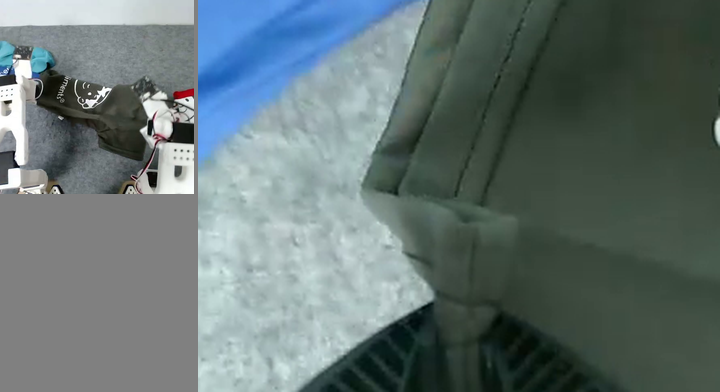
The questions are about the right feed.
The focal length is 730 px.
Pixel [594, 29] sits 161 millimetres from the camera.
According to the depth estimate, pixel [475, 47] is 157 millimetres from the camera.
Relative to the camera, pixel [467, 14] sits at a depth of 157 millimetres.
